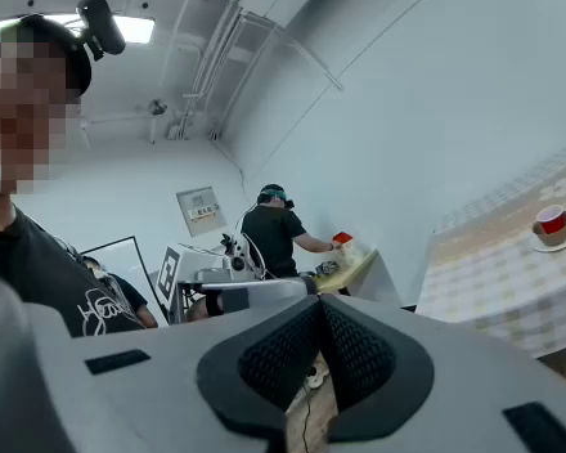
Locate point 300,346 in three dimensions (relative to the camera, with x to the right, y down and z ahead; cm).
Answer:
(0.7, 6.4, 9.6)

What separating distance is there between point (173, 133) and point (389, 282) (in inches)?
118.72

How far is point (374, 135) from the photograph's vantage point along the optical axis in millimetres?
1252

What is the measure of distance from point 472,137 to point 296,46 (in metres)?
1.697

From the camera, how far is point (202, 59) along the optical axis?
1.520 m

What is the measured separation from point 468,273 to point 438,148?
0.968 metres

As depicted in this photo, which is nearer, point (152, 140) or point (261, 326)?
point (261, 326)

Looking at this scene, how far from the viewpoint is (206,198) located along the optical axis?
239.1cm

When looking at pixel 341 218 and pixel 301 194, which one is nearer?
pixel 341 218

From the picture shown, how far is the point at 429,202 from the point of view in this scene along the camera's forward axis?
111.7 cm

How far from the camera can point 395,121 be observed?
1.100 meters

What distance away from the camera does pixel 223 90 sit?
2070 millimetres

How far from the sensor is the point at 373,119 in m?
1.213

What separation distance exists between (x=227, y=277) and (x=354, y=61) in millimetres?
1752

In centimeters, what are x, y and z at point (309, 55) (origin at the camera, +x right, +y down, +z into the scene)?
(17.6, -151.9, 133.1)

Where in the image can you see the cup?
(553, 223)

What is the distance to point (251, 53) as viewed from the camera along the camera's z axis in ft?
5.625
